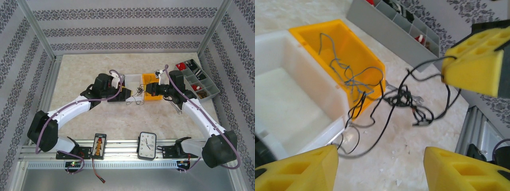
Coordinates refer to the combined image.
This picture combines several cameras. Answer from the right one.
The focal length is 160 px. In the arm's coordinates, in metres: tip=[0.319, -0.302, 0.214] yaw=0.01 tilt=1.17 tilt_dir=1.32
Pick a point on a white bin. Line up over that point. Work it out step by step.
White bin: pixel (279, 47)
Going straight down, the gripper lands at: (311, 187)
Error right in the picture ≈ -0.111 m
Error up in the picture ≈ 0.180 m
Picture right, in the arm's axes = (cos(yaw), sin(yaw)) = (cos(0.01), sin(0.01)) = (1.000, 0.010)
Picture up, in the arm's axes = (-sin(yaw), cos(yaw)) = (-0.010, 1.000)
Move = error right * picture right + error up * picture up = -0.111 * (1.000, 0.010) + 0.180 * (-0.010, 1.000) = (-0.113, 0.179) m
New position = tip + move = (0.319, -0.302) + (-0.113, 0.179) = (0.206, -0.123) m
Distance to move = sqrt((-0.113)^2 + 0.179^2) = 0.212 m
Lined up to begin with (within 0.02 m)? 0.212 >= 0.02, so no
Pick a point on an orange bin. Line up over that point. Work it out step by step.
Orange bin: pixel (314, 26)
Going straight down, the gripper lands at: (311, 187)
Error right in the picture ≈ -0.076 m
Error up in the picture ≈ 0.240 m
Picture right, in the arm's axes = (cos(yaw), sin(yaw)) = (cos(0.01), sin(0.01)) = (1.000, 0.010)
Picture up, in the arm's axes = (-sin(yaw), cos(yaw)) = (-0.010, 1.000)
Move = error right * picture right + error up * picture up = -0.076 * (1.000, 0.010) + 0.240 * (-0.010, 1.000) = (-0.078, 0.239) m
New position = tip + move = (0.319, -0.302) + (-0.078, 0.239) = (0.241, -0.063) m
Distance to move = sqrt((-0.078)^2 + 0.239^2) = 0.251 m
Lined up to begin with (within 0.02 m)? 0.251 >= 0.02, so no
